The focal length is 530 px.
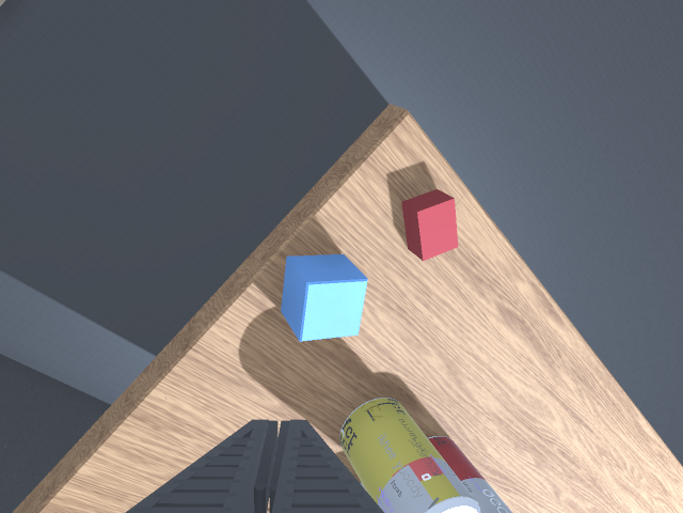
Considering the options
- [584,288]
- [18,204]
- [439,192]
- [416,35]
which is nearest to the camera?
[439,192]

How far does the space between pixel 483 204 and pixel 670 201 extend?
0.812 m

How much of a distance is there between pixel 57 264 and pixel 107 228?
12.7cm

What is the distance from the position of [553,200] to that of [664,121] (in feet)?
1.490

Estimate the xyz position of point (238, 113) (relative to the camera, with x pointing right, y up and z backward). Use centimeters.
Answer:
(-22.2, 30.7, -114.2)

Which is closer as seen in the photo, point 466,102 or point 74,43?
point 74,43

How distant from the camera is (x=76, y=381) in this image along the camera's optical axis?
1.240 meters

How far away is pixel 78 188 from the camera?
1075 millimetres

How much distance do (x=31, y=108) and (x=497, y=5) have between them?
105.3 centimetres

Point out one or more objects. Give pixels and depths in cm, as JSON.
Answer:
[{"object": "can", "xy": [400, 462], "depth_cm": 40.4}, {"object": "cube", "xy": [322, 296], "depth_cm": 34.9}, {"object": "block", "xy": [430, 223], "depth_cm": 38.8}]

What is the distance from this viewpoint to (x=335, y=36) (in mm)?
1158

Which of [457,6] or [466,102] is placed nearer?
[457,6]

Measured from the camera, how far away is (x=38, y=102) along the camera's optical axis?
0.988 metres

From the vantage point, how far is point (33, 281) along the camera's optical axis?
43.82 inches

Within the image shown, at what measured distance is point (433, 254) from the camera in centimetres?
40.1

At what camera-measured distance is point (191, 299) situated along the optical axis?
1.274 metres

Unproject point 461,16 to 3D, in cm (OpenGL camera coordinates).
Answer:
(28.4, 56.8, -125.7)

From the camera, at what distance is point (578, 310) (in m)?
1.891
